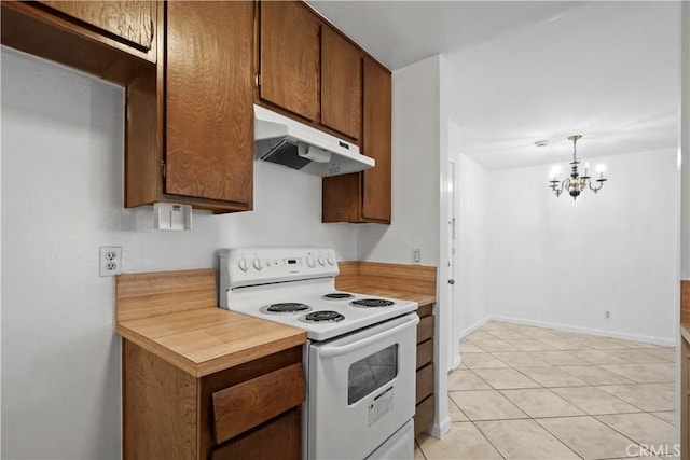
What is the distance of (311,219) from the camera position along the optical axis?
2242 mm

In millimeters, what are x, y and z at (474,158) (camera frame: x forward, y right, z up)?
(4738, 1816, 995)

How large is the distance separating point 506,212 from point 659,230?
5.81ft

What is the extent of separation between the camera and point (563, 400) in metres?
2.63

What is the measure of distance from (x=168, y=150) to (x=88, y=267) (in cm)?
56

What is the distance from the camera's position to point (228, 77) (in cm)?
138

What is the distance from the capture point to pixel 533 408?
8.19 ft

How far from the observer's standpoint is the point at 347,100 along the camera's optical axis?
2018 mm

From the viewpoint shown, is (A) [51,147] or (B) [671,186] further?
(B) [671,186]

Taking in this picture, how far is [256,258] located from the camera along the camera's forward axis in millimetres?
1729

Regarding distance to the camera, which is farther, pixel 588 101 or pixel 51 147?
pixel 588 101

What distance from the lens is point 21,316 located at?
1.15 meters

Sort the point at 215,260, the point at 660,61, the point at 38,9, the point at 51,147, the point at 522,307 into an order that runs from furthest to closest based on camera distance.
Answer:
the point at 522,307 > the point at 660,61 > the point at 215,260 > the point at 51,147 > the point at 38,9

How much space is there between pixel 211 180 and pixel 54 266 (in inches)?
24.6

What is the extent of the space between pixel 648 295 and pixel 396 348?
173 inches

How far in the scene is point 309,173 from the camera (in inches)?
87.5

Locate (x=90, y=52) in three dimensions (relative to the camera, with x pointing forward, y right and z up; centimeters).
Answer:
(113, -85, 60)

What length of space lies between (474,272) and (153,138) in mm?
4380

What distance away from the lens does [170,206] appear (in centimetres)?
140

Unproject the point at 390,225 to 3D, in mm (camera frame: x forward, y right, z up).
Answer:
(2367, 320, 30)

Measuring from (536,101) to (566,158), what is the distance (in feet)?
7.72

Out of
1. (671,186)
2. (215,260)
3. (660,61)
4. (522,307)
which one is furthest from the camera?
(522,307)

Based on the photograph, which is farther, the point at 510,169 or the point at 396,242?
the point at 510,169
